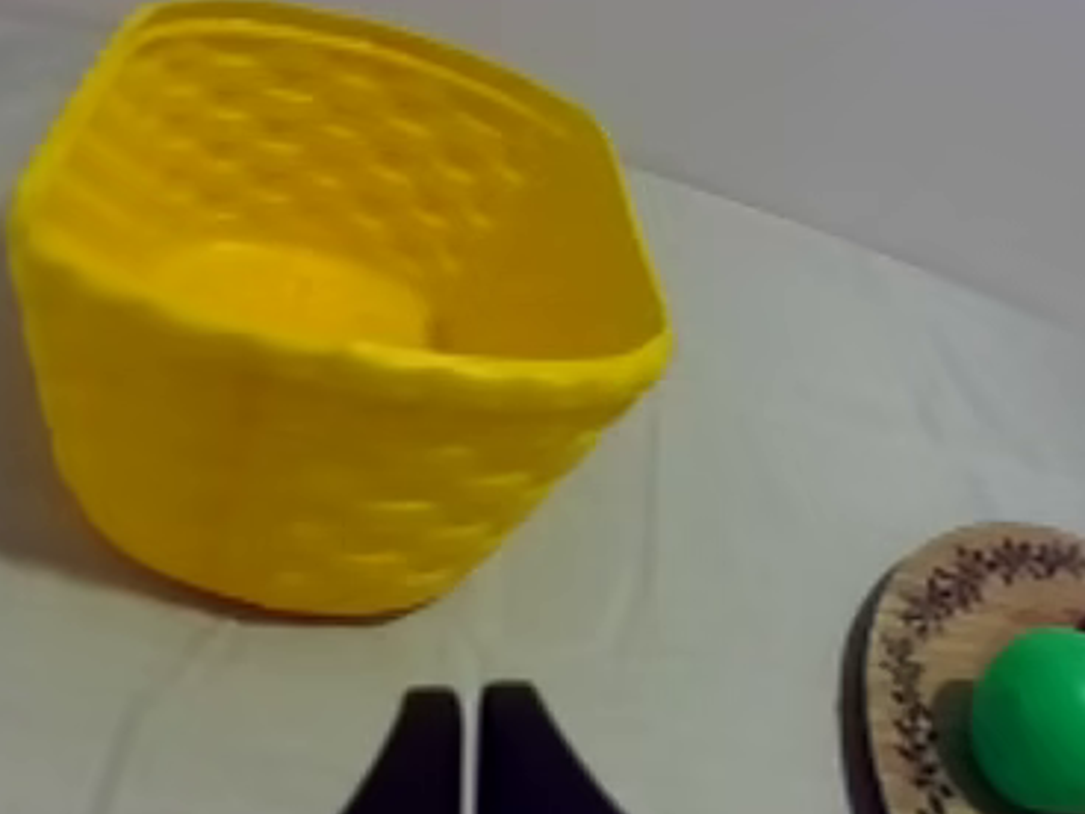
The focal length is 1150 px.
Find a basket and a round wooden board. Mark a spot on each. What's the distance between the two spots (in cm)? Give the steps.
Basket: pixel (340, 299), depth ≈ 47.8 cm
Round wooden board: pixel (995, 582), depth ≈ 48.4 cm
Gap across the image ≈ 32.2 cm
Depth gap = 48.4 - 47.8 = 0.6 cm
Total distance = sqrt(gap across the image^2 + depth gap^2) = sqrt(32.2^2 + 0.6^2) = 32.2 cm
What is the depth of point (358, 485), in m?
0.315
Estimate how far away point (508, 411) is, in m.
0.299
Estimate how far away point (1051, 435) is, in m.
0.640
